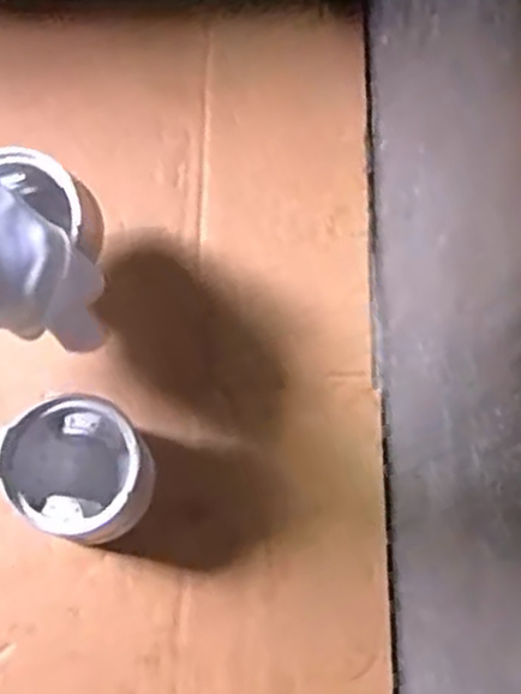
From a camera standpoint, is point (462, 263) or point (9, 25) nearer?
point (462, 263)

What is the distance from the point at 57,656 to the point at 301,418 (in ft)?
0.74

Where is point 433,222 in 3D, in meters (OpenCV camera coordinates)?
(0.100, -0.072, 0.518)

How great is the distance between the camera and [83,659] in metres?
0.59

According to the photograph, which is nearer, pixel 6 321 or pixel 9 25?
pixel 6 321

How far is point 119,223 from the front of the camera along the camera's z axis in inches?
26.19

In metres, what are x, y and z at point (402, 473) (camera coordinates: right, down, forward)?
(0.093, 0.083, 0.598)

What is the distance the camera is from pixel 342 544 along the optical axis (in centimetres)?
60.1

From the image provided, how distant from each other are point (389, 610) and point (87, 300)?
11.06 inches

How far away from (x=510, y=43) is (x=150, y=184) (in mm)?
355

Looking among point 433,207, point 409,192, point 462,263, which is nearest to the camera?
point 462,263

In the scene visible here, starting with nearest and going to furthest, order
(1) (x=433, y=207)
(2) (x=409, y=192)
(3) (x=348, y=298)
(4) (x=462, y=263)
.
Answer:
(4) (x=462, y=263) → (1) (x=433, y=207) → (2) (x=409, y=192) → (3) (x=348, y=298)

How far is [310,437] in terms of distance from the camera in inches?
24.63

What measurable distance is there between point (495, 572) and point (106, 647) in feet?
0.94

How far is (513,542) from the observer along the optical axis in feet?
1.29

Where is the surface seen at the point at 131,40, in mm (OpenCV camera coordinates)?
(-106, -251, 727)

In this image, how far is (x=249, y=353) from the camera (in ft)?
2.11

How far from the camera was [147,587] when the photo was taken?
0.60 meters

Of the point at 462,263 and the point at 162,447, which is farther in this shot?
the point at 162,447

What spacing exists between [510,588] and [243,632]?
9.46 inches

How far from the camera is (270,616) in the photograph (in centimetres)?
59.2

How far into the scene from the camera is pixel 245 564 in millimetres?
601

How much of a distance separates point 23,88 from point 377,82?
0.28 metres
